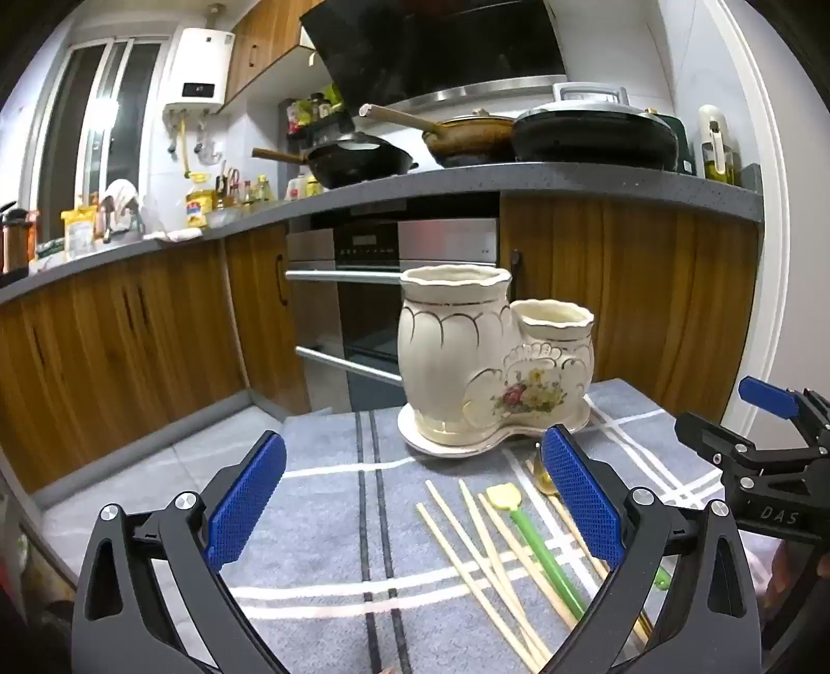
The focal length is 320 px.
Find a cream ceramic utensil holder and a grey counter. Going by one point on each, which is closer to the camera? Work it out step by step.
Cream ceramic utensil holder: pixel (493, 363), depth ≈ 21.8 cm
Grey counter: pixel (519, 177), depth ≈ 41.1 cm
Depths: 21.8 < 41.1
Closer: cream ceramic utensil holder
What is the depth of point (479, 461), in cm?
25.9
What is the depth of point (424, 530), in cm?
19.1
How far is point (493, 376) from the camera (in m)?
0.221
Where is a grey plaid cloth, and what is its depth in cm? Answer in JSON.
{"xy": [332, 457], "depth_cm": 26.4}
